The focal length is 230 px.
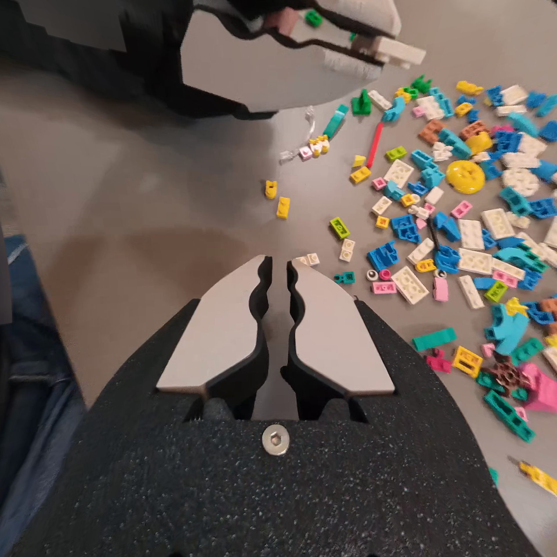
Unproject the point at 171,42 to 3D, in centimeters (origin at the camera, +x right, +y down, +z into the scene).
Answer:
(-5.0, -11.1, 11.0)

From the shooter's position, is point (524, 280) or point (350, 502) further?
point (524, 280)

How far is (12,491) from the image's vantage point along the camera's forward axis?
20.1cm

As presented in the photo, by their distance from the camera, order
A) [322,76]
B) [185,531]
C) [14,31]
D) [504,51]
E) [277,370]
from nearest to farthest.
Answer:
[185,531] → [322,76] → [277,370] → [14,31] → [504,51]

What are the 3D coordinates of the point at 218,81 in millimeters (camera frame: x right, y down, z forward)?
(-27, -90, 106)

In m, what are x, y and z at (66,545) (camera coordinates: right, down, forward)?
(-0.033, 0.042, 0.037)

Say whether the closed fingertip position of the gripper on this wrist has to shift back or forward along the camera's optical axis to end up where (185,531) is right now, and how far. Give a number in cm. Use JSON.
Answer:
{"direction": "back", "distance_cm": 10.5}

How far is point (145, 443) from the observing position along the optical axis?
0.159 ft

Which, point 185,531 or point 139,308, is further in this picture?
point 139,308

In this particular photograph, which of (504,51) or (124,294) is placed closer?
(124,294)

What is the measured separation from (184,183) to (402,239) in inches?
6.88

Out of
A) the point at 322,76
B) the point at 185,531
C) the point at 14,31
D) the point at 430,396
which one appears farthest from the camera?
the point at 14,31

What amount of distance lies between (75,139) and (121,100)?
52 mm

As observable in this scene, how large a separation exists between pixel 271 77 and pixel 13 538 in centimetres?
38.7

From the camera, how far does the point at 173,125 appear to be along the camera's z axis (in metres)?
0.20

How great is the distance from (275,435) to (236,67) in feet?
0.44

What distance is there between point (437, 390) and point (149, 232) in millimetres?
188

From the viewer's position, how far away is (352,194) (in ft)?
0.62

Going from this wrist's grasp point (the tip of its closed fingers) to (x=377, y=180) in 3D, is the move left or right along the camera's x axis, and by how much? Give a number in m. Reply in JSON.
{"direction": "right", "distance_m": 0.080}

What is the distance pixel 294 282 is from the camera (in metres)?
0.10

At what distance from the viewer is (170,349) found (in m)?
0.07

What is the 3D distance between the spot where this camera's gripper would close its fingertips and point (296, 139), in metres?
0.12

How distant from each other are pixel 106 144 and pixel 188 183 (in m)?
0.08

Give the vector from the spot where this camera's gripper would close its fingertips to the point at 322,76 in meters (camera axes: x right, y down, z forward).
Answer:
(0.016, -0.065, -0.056)

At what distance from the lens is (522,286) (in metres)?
0.17

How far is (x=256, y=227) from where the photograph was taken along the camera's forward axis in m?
0.18

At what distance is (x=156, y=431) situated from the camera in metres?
0.05
